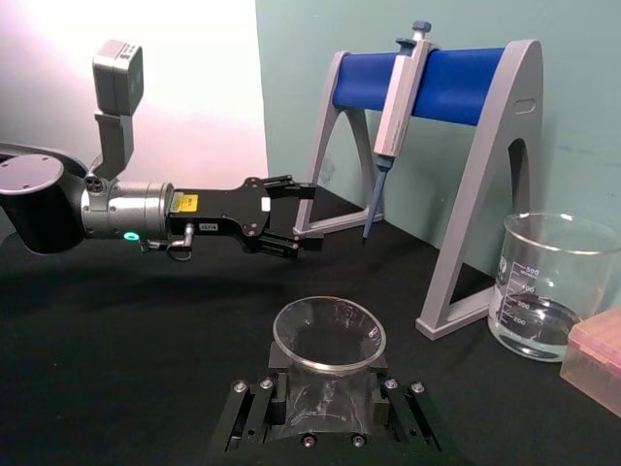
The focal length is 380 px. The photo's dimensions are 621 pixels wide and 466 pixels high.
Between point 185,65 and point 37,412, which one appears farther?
point 185,65

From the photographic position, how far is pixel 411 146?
0.58 meters

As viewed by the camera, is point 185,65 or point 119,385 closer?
point 119,385

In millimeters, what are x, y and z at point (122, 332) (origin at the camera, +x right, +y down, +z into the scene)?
(-195, 104, 400)

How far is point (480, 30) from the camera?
44.0cm

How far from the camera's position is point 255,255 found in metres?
0.56

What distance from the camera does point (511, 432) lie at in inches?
11.26

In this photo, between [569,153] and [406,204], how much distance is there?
26.5 centimetres

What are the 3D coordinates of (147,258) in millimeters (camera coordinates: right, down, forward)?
(-232, 37, 552)

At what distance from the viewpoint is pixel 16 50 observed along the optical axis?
2.664ft

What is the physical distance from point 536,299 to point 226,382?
28.2 cm

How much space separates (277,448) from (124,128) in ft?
0.90

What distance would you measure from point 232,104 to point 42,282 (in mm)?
685

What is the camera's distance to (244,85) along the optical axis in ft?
3.33

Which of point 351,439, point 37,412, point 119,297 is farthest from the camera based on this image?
point 119,297

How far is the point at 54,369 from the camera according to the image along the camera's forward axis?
1.154 ft

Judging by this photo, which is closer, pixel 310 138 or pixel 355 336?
pixel 355 336

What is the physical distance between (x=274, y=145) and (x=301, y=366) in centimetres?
95.6

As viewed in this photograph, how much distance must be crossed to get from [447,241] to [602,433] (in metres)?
0.18

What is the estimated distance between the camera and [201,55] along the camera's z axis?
949mm

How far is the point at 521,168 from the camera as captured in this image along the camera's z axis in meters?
0.37

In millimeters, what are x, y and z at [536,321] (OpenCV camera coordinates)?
(205, 80, 341)

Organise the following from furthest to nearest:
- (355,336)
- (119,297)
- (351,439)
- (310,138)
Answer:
(310,138), (119,297), (355,336), (351,439)
